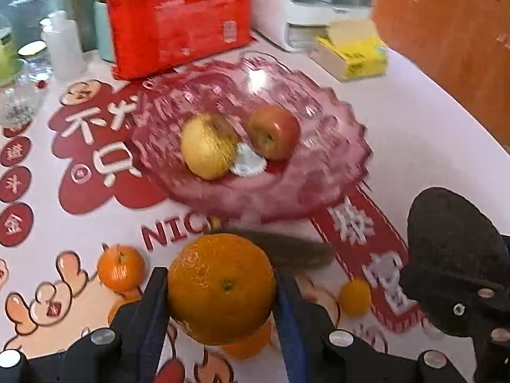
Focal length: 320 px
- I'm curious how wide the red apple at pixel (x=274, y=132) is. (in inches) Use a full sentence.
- The red apple at pixel (x=274, y=132) is roughly 2.5 inches across.
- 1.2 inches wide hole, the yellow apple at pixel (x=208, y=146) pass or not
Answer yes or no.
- no
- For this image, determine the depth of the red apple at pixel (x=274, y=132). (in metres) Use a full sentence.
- From the viewpoint of this photo, the red apple at pixel (x=274, y=132) is 0.352 metres away.
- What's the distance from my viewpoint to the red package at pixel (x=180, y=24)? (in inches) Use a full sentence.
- In this image, the depth of the red package at pixel (x=180, y=24) is roughly 18.6 inches.
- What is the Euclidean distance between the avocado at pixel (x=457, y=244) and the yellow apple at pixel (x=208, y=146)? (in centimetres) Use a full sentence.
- The avocado at pixel (x=457, y=244) and the yellow apple at pixel (x=208, y=146) sit about 25.2 centimetres from each other.
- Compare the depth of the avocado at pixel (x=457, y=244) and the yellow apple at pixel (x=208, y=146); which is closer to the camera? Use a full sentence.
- Between the avocado at pixel (x=457, y=244) and the yellow apple at pixel (x=208, y=146), the one more in the foreground is the avocado.
